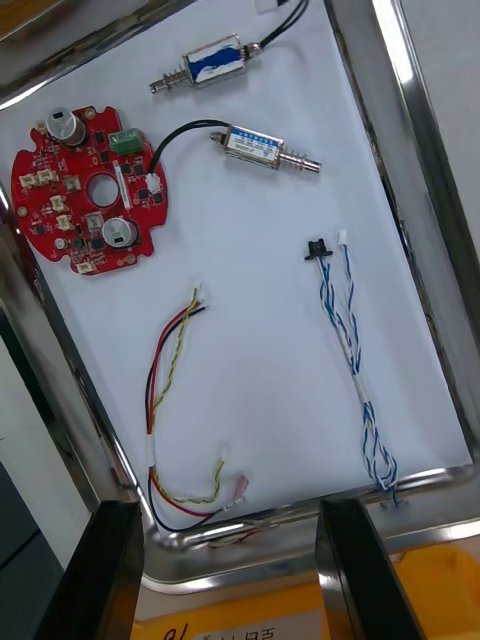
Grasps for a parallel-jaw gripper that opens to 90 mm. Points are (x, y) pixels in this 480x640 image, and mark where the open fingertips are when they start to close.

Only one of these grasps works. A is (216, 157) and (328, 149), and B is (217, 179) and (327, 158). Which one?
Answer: A

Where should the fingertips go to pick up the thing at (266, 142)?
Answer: [[263, 189], [285, 120]]

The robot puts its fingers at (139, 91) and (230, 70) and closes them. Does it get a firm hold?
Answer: No

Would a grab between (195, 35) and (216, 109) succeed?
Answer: Yes

